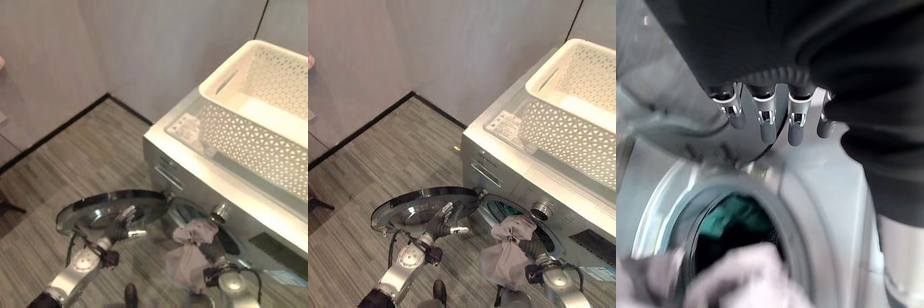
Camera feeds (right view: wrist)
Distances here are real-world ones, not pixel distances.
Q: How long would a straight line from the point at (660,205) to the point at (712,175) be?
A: 14.5 cm
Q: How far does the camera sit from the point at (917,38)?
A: 4.1 cm
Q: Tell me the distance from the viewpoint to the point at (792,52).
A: 6.7 cm
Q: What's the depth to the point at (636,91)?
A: 28.1 cm
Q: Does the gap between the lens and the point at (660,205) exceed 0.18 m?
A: yep
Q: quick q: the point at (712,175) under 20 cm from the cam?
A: nope
